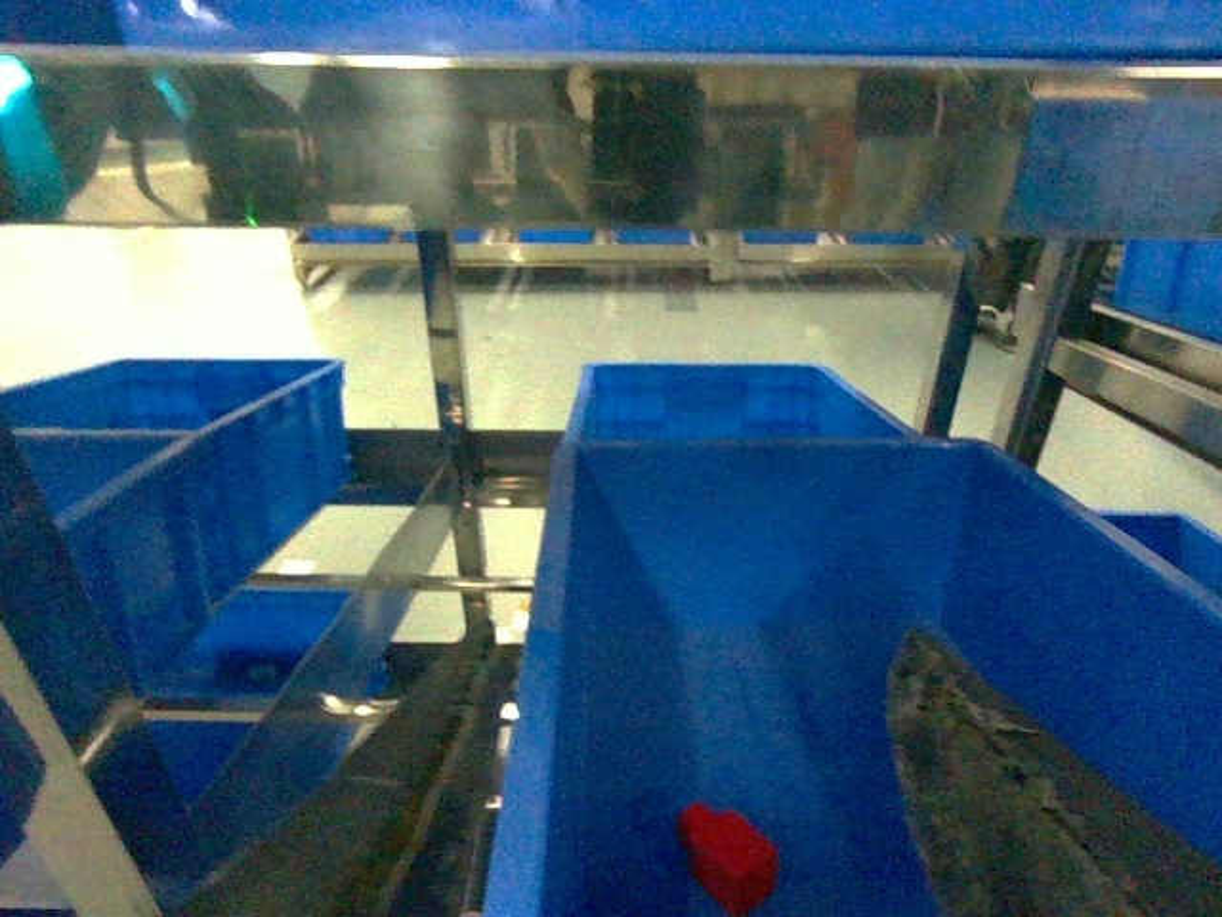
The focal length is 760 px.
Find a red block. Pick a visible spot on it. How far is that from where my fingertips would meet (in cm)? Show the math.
Where the fingertips would meet: at (686, 647), depth ~ 10.1 cm
Red block: at (728, 854), depth ~ 40.3 cm
Ahead = object depth - fingertip depth = 40.3 - 10.1 = 30.2 cm
Right of the fingertips ~ 4.9 cm
Down from the fingertips ~ 17.9 cm
Distance = sqrt(ahead**2 + right**2 + down**2) = sqrt(30.2**2 + 4.9**2 + 17.9**2) = 35.4 cm
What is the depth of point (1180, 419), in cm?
73.5
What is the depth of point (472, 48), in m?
0.22
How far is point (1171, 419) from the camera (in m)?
0.75
